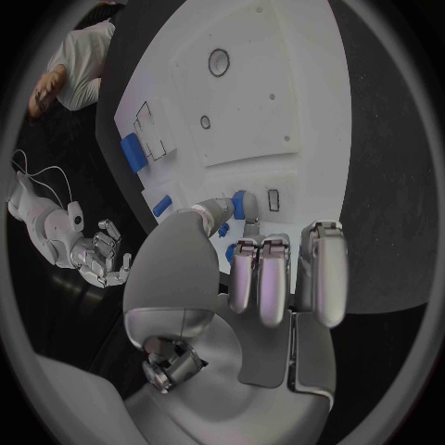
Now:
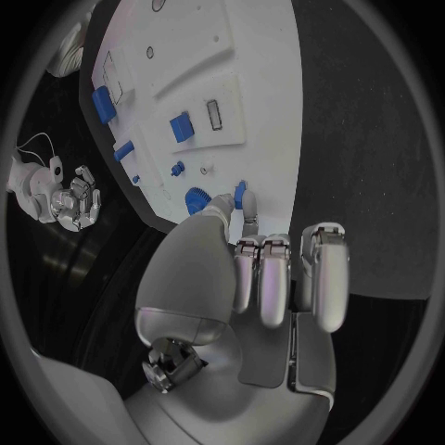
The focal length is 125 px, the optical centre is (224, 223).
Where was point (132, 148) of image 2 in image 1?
[169, 203]
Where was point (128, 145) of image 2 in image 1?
[166, 199]
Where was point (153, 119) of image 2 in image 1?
[198, 182]
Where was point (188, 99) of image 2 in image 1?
[249, 182]
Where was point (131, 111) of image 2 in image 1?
[168, 167]
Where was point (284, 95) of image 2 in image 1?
[331, 191]
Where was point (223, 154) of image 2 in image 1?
[273, 226]
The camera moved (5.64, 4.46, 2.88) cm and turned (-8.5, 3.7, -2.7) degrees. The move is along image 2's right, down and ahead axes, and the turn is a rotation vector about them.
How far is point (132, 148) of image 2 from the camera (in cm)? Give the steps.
In image 1: (169, 203)
Lens distortion: too large to triangulate
Estimated depth ≈ 17.6 cm
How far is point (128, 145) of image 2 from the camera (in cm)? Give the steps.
In image 1: (166, 199)
Lens distortion: too large to triangulate
Estimated depth ≈ 16.8 cm
